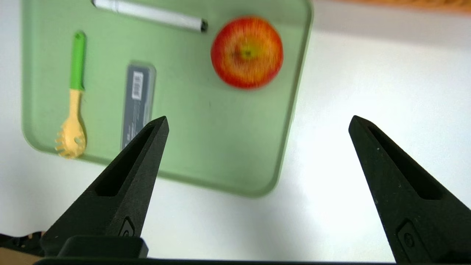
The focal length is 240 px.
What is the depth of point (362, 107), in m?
0.297
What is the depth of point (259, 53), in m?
0.236
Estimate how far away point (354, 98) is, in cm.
29.6
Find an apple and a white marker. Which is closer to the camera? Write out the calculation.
Apple: at (247, 46), depth ≈ 23.6 cm
White marker: at (154, 14), depth ≈ 29.5 cm
Depths: 23.6 < 29.5
Closer: apple
